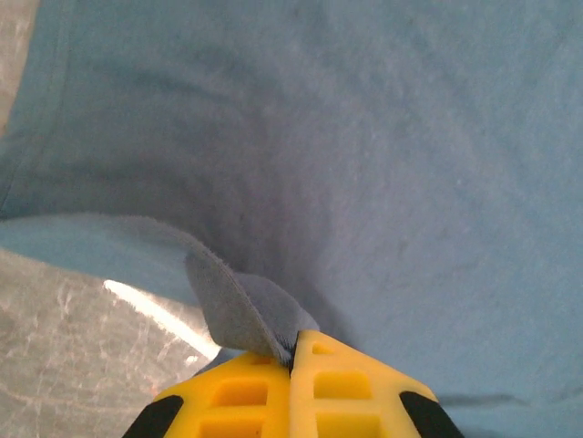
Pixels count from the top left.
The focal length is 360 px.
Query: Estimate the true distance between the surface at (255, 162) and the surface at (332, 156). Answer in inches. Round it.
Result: 2
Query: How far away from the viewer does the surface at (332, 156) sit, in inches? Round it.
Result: 9
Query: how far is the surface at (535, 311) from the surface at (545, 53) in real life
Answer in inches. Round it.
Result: 8
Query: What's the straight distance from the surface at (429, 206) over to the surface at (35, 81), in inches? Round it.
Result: 10
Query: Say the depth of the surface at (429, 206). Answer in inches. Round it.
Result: 10
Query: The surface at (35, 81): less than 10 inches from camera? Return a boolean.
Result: True
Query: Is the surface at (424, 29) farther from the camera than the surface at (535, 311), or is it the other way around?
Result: surface at (535, 311)
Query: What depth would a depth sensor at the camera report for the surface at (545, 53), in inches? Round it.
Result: 10
